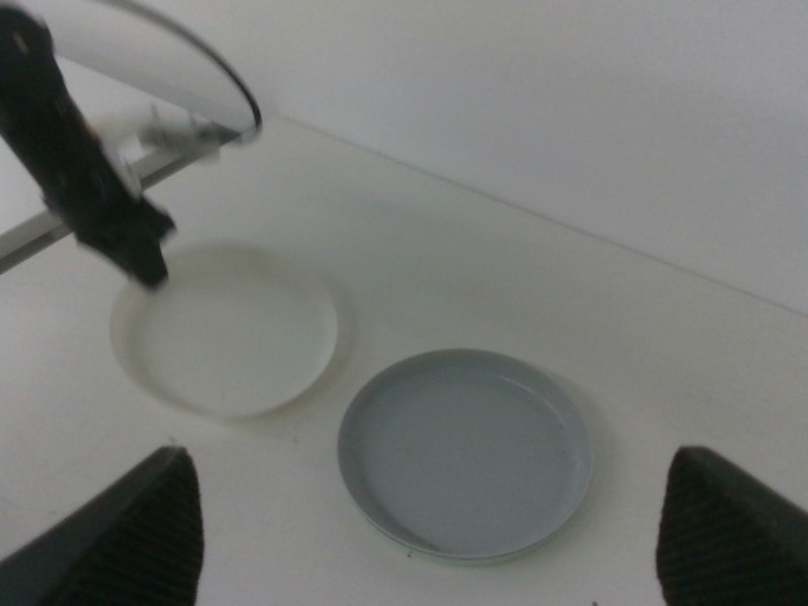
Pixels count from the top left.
the grey bowl at (467, 453) width across (inches): 7.2
the grey bowl at (467, 453) z-depth (inches): 22.2
the white bowl at (226, 329) range from camera (inches): 26.5
